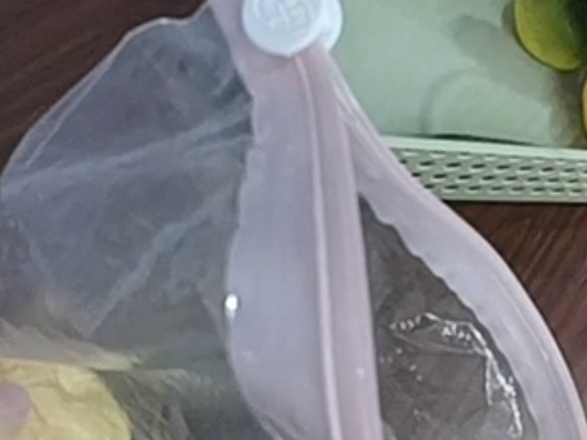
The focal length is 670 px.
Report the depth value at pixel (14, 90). 34.6 centimetres.
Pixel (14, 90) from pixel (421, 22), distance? 26.1 centimetres.
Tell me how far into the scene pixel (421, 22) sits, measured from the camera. 42.7 centimetres.
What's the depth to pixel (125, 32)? 37.5 centimetres.
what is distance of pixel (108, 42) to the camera 36.9 centimetres.
